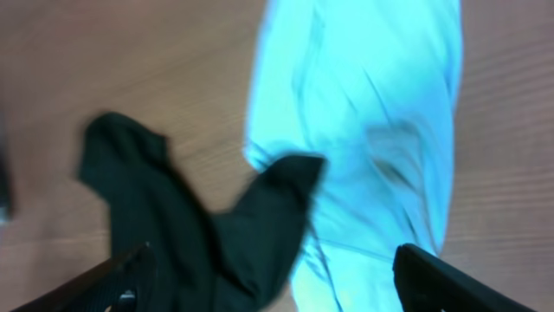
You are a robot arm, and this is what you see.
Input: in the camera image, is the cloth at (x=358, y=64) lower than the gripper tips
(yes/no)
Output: no
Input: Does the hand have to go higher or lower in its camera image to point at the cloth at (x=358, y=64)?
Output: up
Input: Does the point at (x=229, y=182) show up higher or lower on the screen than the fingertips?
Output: higher
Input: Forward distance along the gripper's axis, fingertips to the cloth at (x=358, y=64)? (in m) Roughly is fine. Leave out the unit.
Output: 0.24
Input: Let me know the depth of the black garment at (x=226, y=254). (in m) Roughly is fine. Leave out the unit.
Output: 0.36
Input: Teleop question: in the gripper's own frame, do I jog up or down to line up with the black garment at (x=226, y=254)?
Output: down
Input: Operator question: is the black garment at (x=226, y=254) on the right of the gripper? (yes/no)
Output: no
